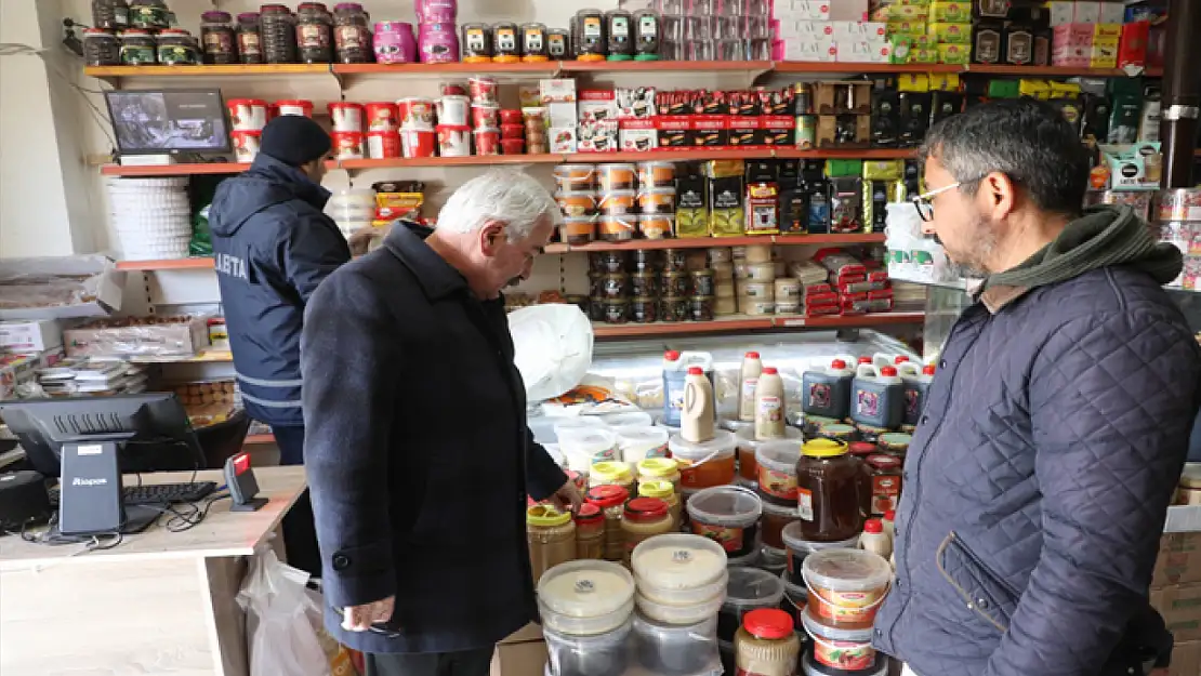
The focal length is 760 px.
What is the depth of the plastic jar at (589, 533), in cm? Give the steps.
Endpoints: (588, 501), (591, 559)
Physical size ≈ 14.4 cm
Size in pixels = √((591 - 588)² + (559 - 501)²) = 58 px
Depth = focal length · physical size / size in pixels = 760 · 14.4 / 58 = 188.7 cm
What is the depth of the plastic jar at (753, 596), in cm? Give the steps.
Endpoints: (731, 566), (730, 642)
Physical size ≈ 19.3 cm
Size in pixels = √((731 - 730)² + (642 - 566)²) = 76 px
Depth = focal length · physical size / size in pixels = 760 · 19.3 / 76 = 193.0 cm
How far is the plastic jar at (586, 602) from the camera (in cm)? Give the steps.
Endpoints: (536, 597), (634, 597)
Physical size ≈ 21.6 cm
Size in pixels = 634 - 536 = 98 px
Depth = focal length · physical size / size in pixels = 760 · 21.6 / 98 = 167.5 cm
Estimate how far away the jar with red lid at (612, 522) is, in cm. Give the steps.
Endpoints: (610, 484), (603, 558)
Physical size ≈ 19.5 cm
Size in pixels = √((610 - 603)² + (558 - 484)²) = 74 px
Depth = focal length · physical size / size in pixels = 760 · 19.5 / 74 = 200.3 cm
